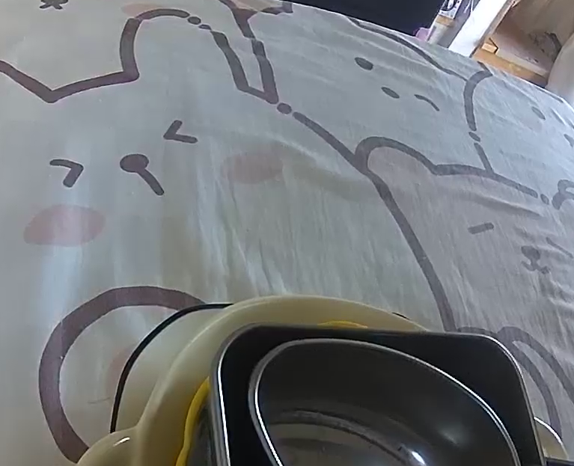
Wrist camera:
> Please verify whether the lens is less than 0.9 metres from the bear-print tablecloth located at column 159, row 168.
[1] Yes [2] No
[1]
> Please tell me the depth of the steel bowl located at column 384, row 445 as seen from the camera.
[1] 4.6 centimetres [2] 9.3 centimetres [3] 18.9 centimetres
[3]
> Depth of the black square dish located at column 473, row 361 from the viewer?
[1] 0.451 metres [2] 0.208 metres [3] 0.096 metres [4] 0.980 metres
[2]
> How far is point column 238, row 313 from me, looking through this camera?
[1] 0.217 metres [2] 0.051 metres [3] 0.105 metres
[1]
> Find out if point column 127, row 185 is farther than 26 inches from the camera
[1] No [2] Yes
[1]
